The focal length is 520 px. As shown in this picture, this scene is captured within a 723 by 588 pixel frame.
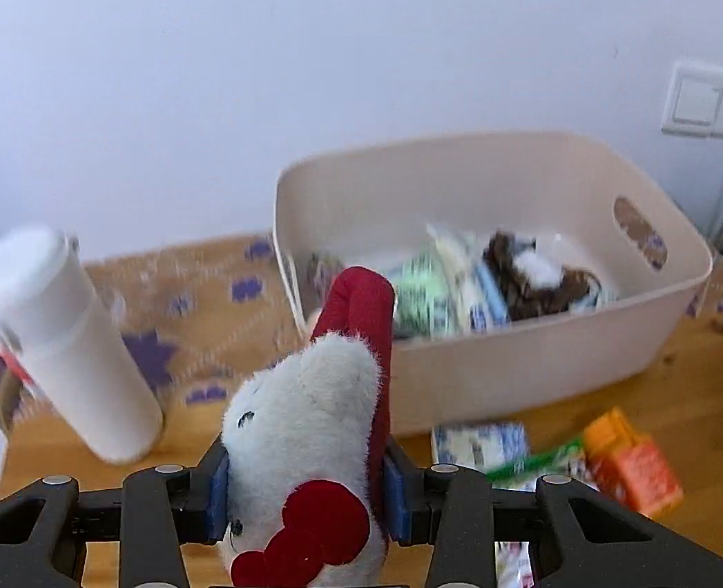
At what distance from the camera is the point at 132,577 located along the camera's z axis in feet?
0.19

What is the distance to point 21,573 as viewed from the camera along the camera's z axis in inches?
2.08

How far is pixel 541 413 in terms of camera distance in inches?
13.34

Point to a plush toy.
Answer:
(310,423)

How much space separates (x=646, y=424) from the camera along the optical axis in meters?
0.34

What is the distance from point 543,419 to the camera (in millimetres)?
335

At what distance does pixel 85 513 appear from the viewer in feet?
0.27

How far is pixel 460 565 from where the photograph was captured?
0.07 metres

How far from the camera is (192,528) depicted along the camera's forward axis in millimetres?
92

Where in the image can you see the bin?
[517, 367]
